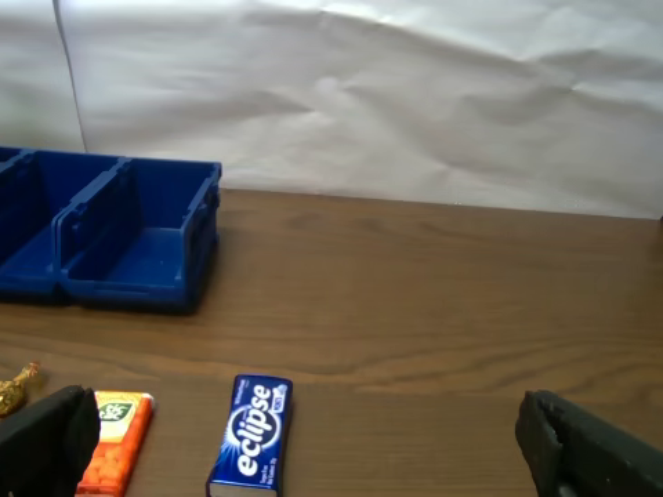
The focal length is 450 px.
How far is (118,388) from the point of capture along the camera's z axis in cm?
29.9

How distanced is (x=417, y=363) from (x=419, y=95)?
0.344 metres

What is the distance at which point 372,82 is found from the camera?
1.773 ft

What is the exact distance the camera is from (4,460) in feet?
0.225

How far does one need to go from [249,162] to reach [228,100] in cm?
8.2

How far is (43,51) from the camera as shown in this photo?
50.3cm

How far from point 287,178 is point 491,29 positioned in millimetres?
296

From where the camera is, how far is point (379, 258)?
19.31 inches

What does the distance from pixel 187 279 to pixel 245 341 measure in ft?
0.220

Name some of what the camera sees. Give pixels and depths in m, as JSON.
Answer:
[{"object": "wood-grain table", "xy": [495, 304], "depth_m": 0.436}]

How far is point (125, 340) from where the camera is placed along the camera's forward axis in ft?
1.113

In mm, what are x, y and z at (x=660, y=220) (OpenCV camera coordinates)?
(474, -41, 668)

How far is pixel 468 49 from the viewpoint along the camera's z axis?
0.533m

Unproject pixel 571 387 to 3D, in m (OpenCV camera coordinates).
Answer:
(0.182, 0.106, 0.349)

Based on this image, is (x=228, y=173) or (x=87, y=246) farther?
(x=228, y=173)

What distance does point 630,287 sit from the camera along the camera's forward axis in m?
0.490

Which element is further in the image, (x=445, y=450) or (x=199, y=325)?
(x=199, y=325)

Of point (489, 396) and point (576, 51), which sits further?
point (576, 51)
